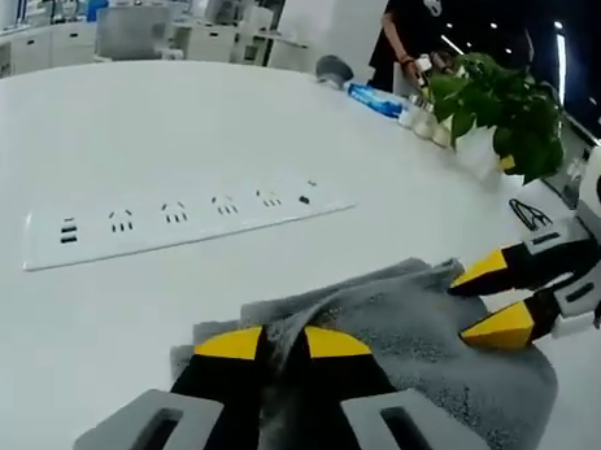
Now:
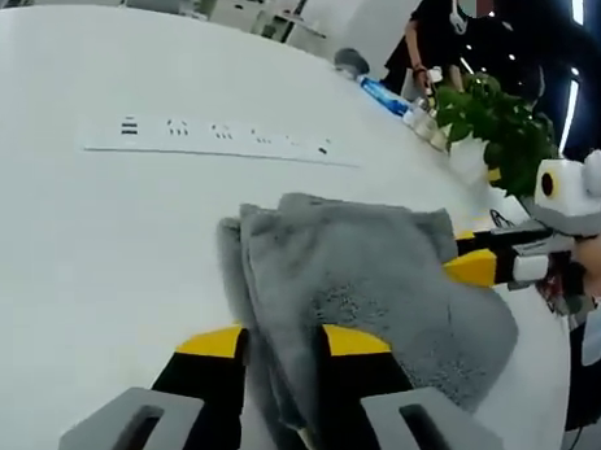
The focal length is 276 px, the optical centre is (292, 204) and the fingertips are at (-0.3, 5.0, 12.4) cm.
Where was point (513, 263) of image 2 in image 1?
[553, 324]
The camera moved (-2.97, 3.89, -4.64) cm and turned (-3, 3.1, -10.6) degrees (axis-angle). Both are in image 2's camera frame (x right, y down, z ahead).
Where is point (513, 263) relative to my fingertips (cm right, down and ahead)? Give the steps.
Same point in image 1: (553, 324)
Lens distortion: too large to triangulate
Depth by eye ~ 16.8 cm
Right of the camera ~ 18.1 cm
Down from the camera ~ 4.8 cm
From the fingertips = (right, down, depth) - fingertips = (18.1, 4.8, 16.8) - (-0.3, 5.0, 12.4) = (18.4, -0.2, 4.4) cm
Between the fingers? no
